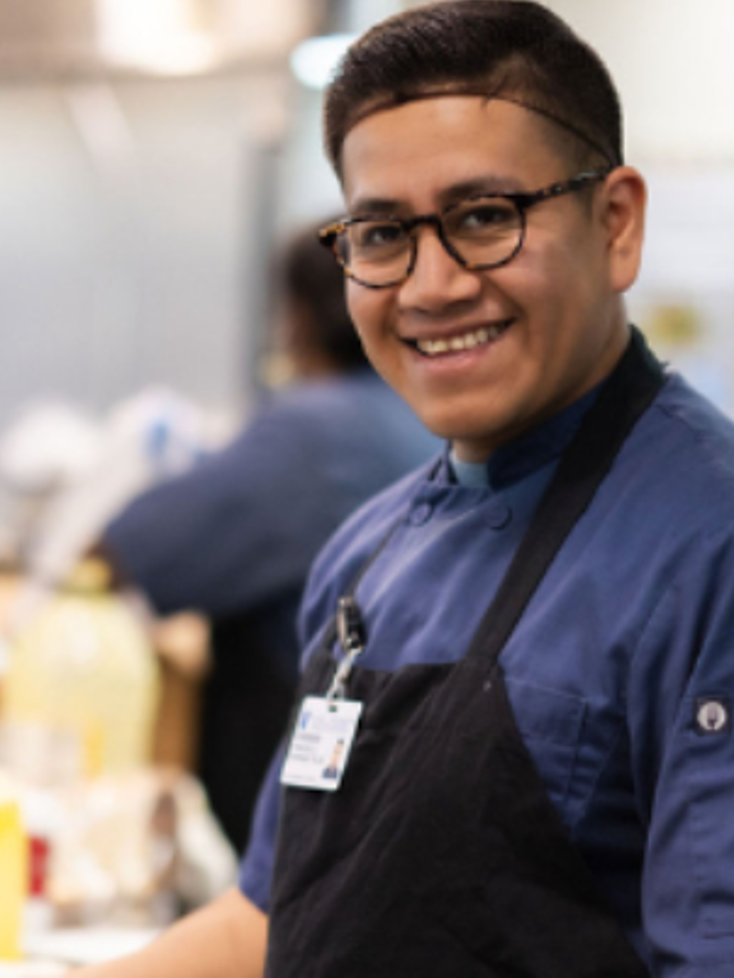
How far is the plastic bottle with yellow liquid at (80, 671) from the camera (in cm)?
317.6
